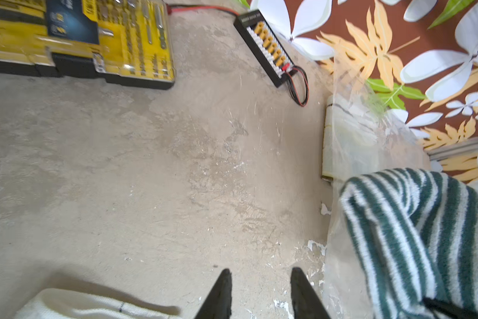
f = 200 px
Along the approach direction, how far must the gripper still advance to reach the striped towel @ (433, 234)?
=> Approx. 3.3 inches.
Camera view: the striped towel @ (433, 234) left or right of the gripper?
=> For the striped towel @ (433, 234), it's right.
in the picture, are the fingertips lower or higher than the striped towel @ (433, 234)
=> The fingertips are lower in the picture.
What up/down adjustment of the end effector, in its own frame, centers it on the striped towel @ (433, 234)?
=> Move the gripper 2.2 inches down.
